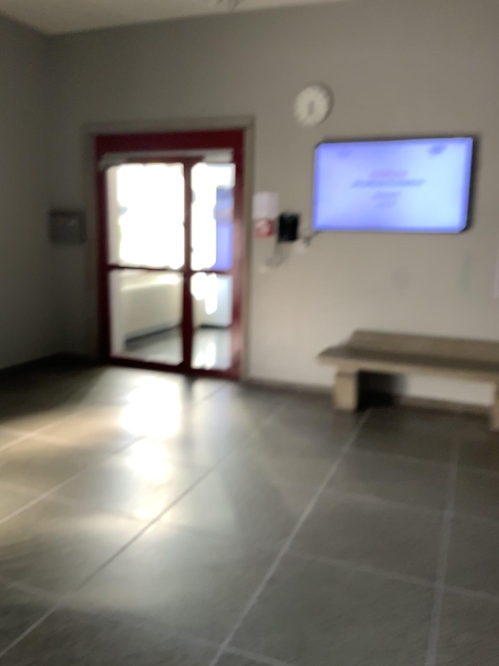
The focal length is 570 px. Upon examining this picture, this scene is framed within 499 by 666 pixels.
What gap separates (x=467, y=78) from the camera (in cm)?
439

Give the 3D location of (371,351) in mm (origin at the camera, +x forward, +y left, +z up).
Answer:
(4844, -1038, -173)

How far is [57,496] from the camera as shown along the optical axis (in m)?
3.05

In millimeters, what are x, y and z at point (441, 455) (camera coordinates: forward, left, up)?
(3723, -1260, -818)

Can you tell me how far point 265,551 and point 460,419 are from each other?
265 cm

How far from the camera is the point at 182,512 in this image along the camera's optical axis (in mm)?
2908

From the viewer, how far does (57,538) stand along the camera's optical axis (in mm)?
2648

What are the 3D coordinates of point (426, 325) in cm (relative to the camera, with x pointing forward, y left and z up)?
(480, -149, 5)

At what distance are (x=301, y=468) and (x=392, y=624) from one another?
1427mm

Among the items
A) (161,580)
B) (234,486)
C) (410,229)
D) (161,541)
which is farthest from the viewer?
(410,229)

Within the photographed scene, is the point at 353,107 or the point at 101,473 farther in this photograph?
the point at 353,107

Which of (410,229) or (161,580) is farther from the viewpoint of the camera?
(410,229)

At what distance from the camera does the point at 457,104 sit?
14.6ft

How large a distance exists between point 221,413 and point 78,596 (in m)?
2.38

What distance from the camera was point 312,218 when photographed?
4980mm

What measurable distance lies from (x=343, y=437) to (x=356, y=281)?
5.03 feet

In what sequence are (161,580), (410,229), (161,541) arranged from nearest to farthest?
(161,580) → (161,541) → (410,229)

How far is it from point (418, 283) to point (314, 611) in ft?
10.6

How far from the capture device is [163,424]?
13.9 ft

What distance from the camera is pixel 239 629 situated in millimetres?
2059

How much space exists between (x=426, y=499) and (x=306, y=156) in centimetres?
316

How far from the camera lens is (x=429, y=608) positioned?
2184mm

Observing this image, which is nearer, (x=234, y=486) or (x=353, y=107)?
(x=234, y=486)
